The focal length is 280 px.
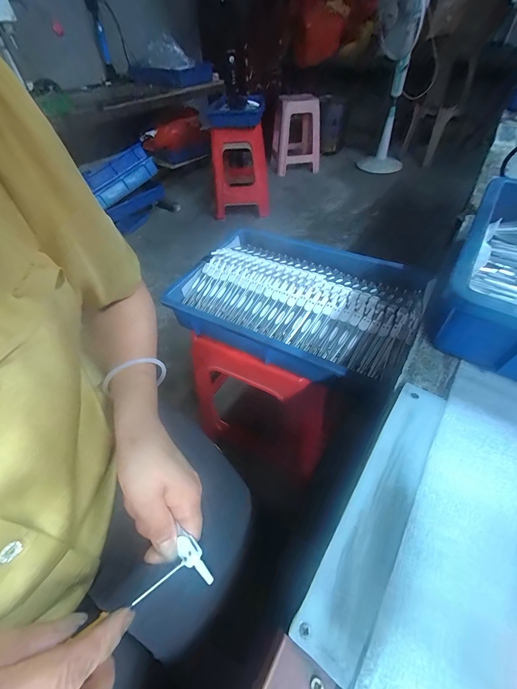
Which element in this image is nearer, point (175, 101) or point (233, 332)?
point (233, 332)

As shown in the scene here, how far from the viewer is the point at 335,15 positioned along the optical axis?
1742 mm

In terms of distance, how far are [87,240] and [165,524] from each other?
25.3 cm

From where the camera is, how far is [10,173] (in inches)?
7.04

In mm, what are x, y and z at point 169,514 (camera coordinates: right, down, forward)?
(-76, 146, 240)

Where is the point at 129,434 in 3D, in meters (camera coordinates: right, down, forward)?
(-0.114, 0.080, 0.246)

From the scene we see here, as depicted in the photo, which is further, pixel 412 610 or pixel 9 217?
pixel 9 217

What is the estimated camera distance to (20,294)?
18.5 centimetres

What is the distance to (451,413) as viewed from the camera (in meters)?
0.229

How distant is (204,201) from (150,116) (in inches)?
20.63

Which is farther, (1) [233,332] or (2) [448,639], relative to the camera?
(1) [233,332]

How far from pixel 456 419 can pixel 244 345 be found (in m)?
0.316

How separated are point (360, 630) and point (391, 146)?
2.409 meters

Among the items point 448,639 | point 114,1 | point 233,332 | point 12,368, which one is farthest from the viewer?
point 114,1

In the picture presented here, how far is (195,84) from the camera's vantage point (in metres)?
1.435

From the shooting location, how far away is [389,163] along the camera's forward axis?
6.436 feet

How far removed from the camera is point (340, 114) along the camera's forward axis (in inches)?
74.65

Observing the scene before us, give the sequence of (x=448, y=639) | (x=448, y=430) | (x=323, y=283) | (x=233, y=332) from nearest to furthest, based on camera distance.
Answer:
1. (x=448, y=639)
2. (x=448, y=430)
3. (x=233, y=332)
4. (x=323, y=283)

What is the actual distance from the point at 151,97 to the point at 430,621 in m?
2.147

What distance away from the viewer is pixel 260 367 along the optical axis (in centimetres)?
49.5

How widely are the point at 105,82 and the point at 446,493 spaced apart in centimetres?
220.7

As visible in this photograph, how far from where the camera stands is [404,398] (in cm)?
23.9

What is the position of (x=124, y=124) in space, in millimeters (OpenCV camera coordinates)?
(-777, -1276, 1614)
